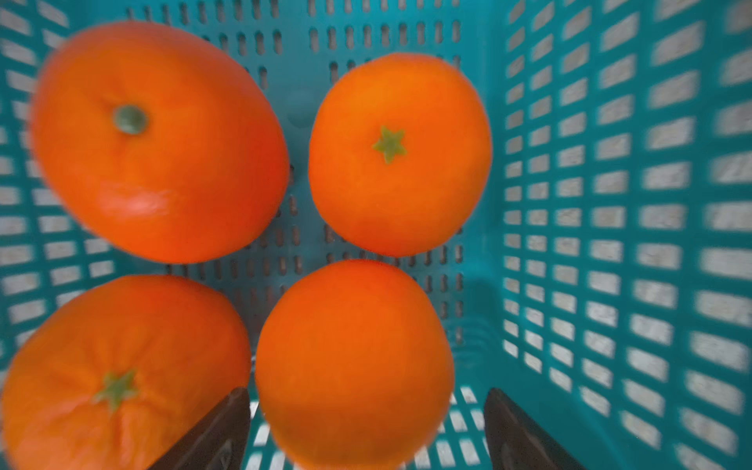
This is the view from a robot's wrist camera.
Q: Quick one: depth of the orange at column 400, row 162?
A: It's roughly 9.1 centimetres from the lens.
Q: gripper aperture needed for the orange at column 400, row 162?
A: Maybe 7.0 centimetres.
